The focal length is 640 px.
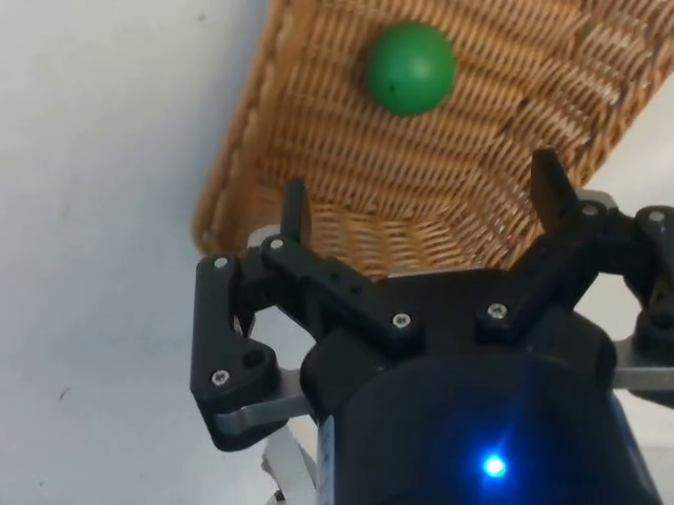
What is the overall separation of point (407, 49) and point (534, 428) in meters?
0.245

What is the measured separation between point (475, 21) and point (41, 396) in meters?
0.398

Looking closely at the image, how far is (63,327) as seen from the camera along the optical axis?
17.38 inches

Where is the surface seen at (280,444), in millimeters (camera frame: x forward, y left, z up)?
(536, 49, -151)

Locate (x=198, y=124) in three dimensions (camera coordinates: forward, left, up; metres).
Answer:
(0.356, 0.078, 0.077)

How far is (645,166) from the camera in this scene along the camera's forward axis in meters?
0.406

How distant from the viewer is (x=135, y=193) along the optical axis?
380 mm

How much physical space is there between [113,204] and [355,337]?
0.927ft

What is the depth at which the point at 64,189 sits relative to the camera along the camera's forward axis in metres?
0.373

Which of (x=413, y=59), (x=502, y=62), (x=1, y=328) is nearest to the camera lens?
(x=413, y=59)

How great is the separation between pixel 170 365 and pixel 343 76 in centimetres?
25.8

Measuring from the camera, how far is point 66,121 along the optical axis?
34.6cm

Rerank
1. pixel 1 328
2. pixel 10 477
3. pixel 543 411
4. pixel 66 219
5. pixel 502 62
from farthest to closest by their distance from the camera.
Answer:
pixel 10 477
pixel 1 328
pixel 66 219
pixel 502 62
pixel 543 411

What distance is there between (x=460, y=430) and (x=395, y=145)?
282 millimetres

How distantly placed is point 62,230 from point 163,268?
0.211 feet

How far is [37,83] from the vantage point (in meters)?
0.331

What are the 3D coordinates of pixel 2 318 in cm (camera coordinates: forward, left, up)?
(43.0, 22.4, -3.6)

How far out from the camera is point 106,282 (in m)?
0.420

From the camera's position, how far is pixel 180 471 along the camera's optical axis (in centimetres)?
56.6

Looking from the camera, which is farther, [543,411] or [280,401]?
[280,401]

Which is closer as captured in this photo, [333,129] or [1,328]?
[333,129]

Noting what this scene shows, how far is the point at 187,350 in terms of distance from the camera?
471 mm
